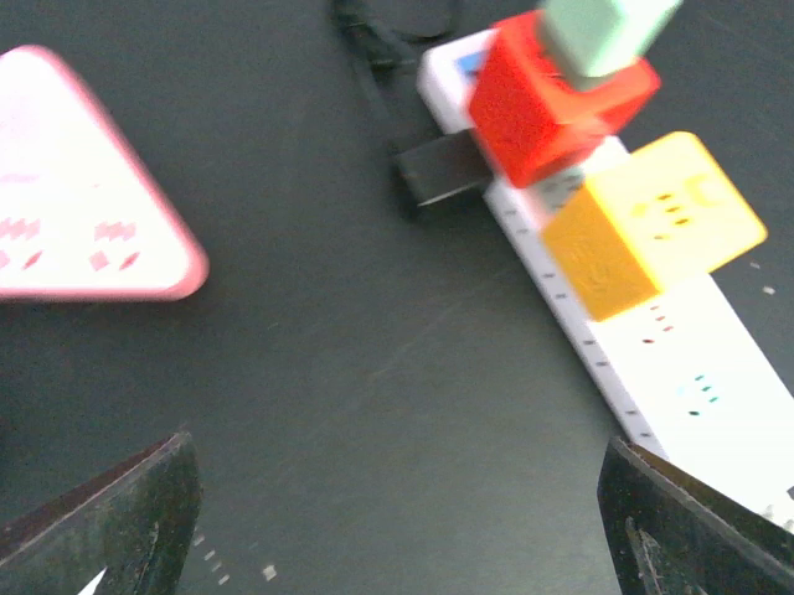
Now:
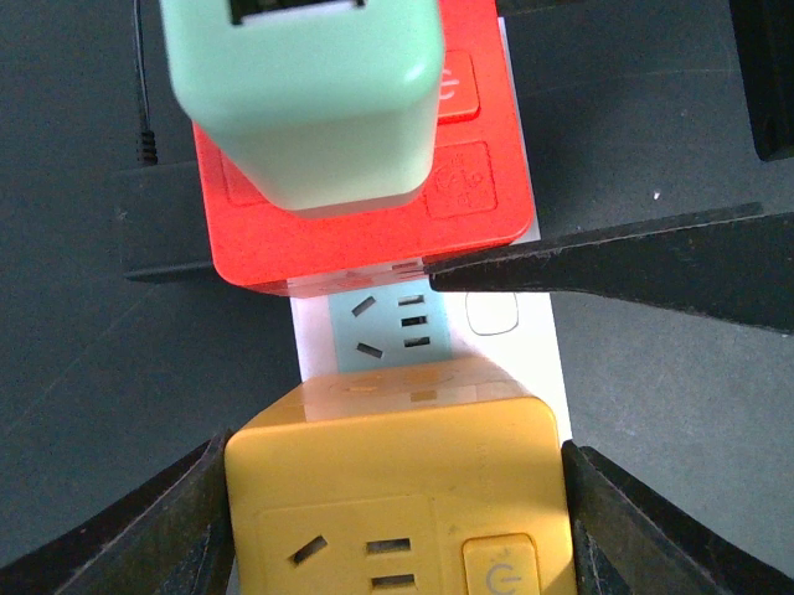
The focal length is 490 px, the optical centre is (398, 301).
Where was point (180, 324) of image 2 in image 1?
[493, 316]
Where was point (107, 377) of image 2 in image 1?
[445, 346]
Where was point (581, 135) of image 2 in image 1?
hidden
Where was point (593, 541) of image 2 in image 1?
on the gripper
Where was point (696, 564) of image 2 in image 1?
on the gripper
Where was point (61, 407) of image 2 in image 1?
[413, 363]
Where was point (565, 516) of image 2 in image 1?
out of view
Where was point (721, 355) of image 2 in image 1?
out of view
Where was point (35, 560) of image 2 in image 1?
on the gripper
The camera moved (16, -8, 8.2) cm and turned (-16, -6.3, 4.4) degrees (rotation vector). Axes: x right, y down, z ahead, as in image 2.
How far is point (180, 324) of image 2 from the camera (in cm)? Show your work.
Same point in image 1: (493, 316)
Lens distortion: small
With the camera's turn undone = (493, 316) rotated by (16, 6.3, -4.4) degrees = (550, 165)
Shift in x = 550 - 180 = 370 px
Pixels from centre = 550 - 398 = 152 px
Depth = (focal length * move right - pixels from centre * move ahead) / shift = (490 * 16 - 152 * 8.2) / 370 = (7840 - 1246.4) / 370 = 6593.6 / 370 = 17.8 cm
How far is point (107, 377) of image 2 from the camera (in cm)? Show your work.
Same point in image 1: (445, 346)
Lens distortion: small
With the camera's turn undone = (445, 346) rotated by (16, 6.3, -4.4) degrees = (500, 201)
Shift in x = 500 - 107 = 393 px
Pixels from centre = 500 - 398 = 102 px
Depth = (focal length * move right - pixels from centre * move ahead) / shift = (490 * 16 - 102 * 8.2) / 393 = (7840 - 836.4) / 393 = 7003.6 / 393 = 17.8 cm
